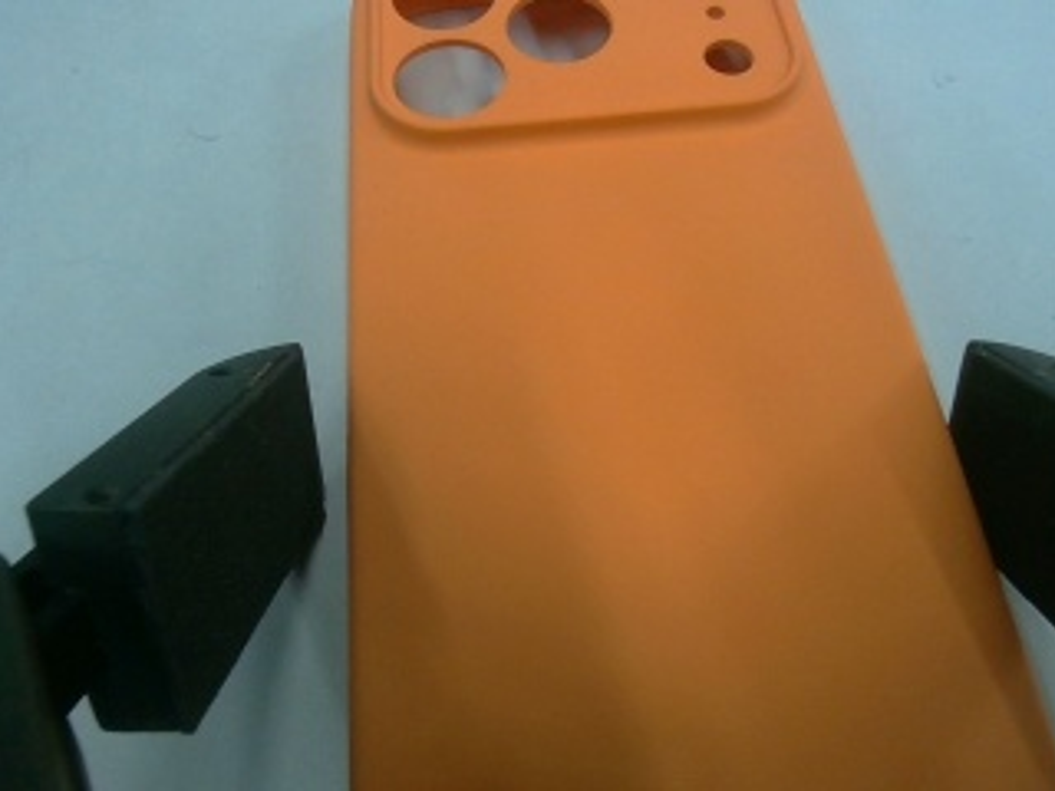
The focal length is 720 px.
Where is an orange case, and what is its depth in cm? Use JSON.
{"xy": [680, 598], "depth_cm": 7.2}
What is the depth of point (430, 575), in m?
0.079
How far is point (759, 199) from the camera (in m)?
0.100
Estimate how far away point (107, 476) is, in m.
0.061
